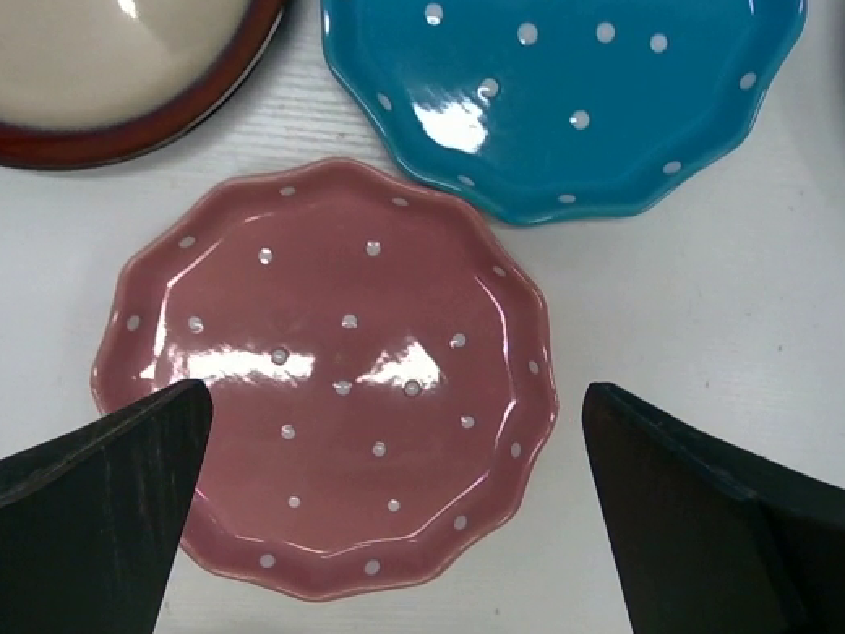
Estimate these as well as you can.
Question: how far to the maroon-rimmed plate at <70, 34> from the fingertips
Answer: approx. 0.210 m

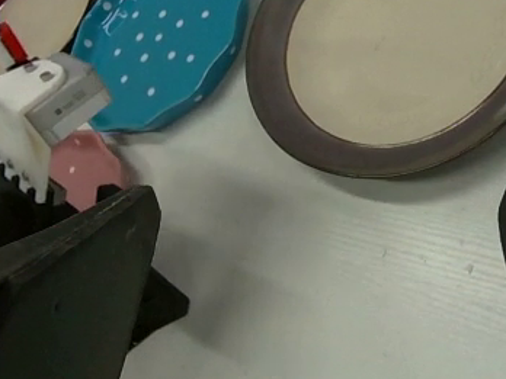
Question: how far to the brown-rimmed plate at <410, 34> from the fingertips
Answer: approx. 0.259 m

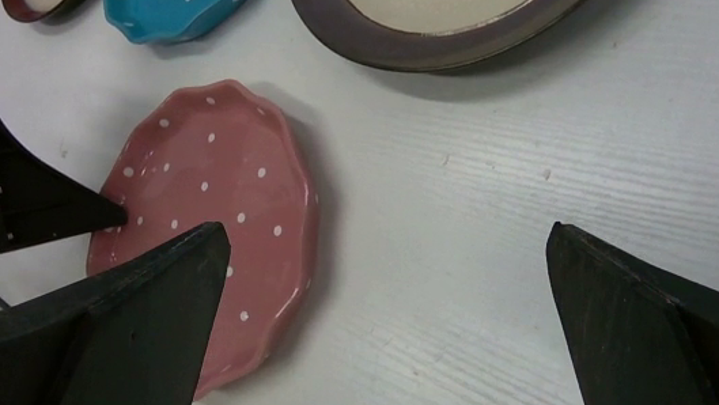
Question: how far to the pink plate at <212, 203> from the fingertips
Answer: approx. 0.231 m

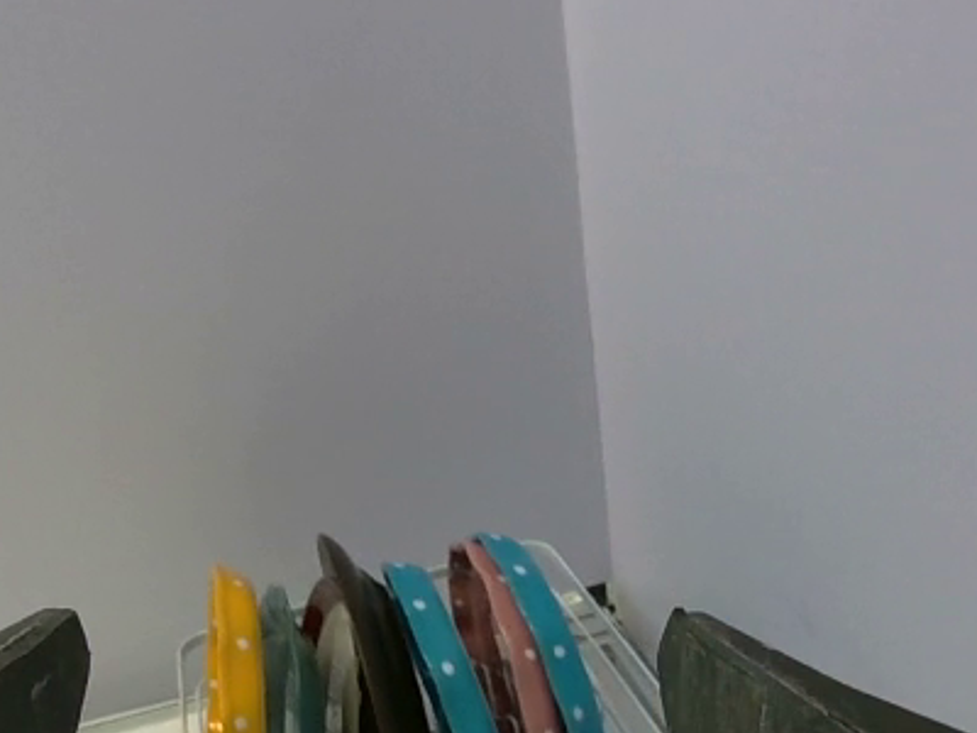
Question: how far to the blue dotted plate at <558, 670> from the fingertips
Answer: approx. 0.437 m

